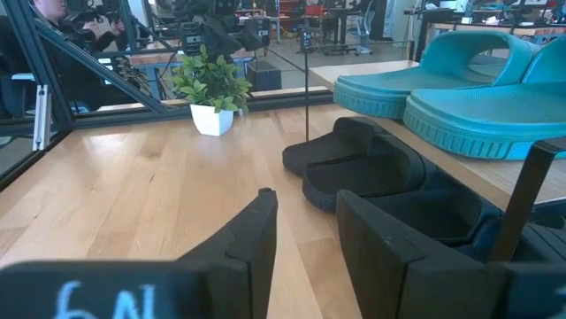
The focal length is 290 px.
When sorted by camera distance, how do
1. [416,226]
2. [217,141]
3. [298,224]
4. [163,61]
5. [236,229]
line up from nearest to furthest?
[236,229] < [416,226] < [298,224] < [217,141] < [163,61]

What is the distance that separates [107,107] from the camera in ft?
2.421

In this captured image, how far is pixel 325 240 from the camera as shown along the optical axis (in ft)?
1.126

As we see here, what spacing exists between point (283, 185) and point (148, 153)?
0.286m

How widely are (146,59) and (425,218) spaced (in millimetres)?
1863

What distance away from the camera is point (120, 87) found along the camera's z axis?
658 mm

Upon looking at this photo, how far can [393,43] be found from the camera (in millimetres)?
3733

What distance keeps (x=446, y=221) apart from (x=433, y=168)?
78 mm

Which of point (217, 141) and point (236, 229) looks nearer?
point (236, 229)

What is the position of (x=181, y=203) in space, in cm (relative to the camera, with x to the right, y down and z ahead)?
(-14.5, 6.3, 41.1)

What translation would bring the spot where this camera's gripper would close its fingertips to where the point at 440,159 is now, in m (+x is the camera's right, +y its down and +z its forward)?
(0.103, -0.018, 0.097)

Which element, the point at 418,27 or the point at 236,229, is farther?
the point at 418,27

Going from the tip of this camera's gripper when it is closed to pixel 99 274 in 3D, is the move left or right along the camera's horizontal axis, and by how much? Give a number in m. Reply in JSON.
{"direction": "left", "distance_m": 0.033}

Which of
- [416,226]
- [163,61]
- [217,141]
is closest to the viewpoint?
[416,226]

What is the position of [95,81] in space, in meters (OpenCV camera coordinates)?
(-0.482, -0.197, 0.729)

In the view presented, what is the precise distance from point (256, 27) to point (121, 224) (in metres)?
0.435

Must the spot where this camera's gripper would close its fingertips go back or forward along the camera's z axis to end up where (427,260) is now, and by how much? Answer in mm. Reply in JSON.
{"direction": "back", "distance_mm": 52}

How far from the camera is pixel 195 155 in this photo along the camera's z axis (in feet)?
1.775

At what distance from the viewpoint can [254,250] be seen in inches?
2.47

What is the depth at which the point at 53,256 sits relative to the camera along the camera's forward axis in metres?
0.326

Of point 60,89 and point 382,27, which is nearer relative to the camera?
point 60,89

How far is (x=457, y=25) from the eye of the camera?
10.017ft

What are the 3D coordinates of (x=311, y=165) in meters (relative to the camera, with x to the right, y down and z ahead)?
(0.044, 0.009, 0.446)

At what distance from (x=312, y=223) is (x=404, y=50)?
13.022 ft

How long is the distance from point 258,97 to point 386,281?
729 millimetres

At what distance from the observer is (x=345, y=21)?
12.467ft

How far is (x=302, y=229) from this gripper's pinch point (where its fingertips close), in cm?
26.1
